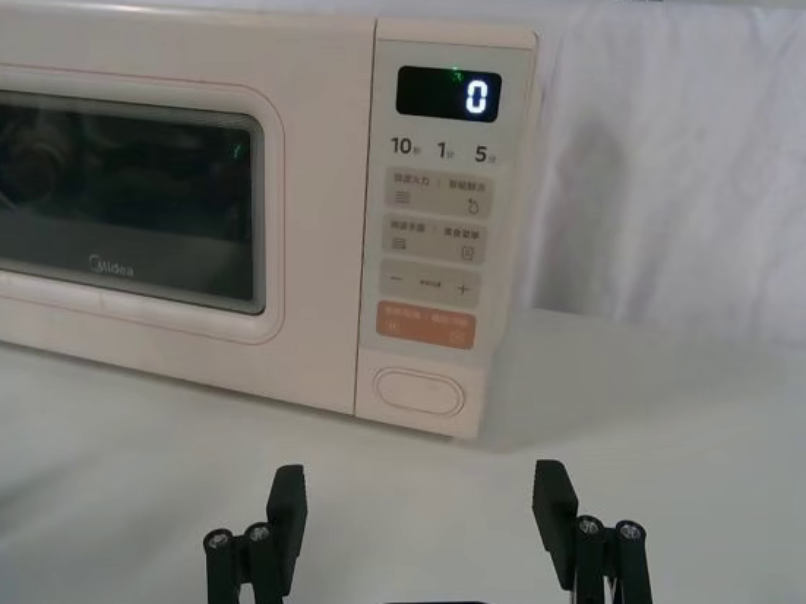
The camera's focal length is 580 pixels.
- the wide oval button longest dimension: 58 mm
